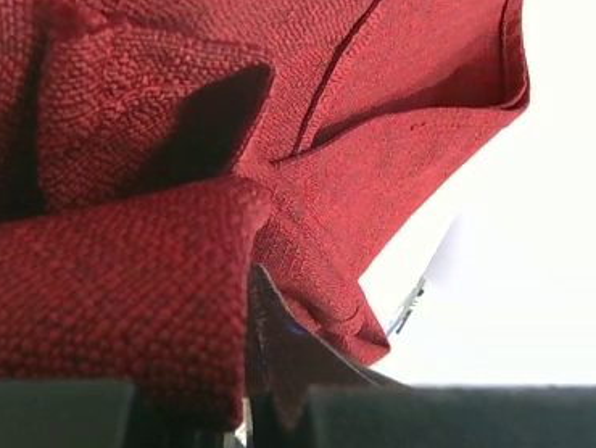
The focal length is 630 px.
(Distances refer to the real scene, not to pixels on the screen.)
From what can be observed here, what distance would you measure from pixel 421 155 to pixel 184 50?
0.172m

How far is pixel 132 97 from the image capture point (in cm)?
8.6

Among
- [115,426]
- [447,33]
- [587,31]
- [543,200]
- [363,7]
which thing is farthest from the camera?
[543,200]

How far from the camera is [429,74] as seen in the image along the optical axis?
235mm

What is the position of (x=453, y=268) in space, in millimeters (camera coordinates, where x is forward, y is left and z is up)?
(737, -175, -49)

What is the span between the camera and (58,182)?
8.0 centimetres

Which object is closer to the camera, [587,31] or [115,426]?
[115,426]

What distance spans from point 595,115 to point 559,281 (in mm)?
180

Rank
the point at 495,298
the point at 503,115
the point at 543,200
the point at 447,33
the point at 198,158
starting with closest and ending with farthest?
the point at 198,158
the point at 447,33
the point at 503,115
the point at 543,200
the point at 495,298

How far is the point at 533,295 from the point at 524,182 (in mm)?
130

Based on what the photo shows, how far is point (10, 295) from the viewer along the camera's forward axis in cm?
5.9

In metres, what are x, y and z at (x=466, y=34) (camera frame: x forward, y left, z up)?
(0.252, -0.066, 0.075)

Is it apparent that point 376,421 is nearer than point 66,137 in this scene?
Yes

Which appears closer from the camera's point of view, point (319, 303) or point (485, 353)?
point (319, 303)

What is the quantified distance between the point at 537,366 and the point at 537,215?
0.186m

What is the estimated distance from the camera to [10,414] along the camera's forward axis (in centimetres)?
3.2

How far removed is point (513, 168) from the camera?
2.136 feet

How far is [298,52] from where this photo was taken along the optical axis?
13.2 cm

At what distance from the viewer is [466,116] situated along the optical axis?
0.842ft

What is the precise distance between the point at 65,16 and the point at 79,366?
0.039 m

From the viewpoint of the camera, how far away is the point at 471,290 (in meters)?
0.739

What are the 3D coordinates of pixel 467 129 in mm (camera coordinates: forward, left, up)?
(266, -70, 39)

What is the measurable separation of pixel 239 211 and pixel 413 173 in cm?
19.2
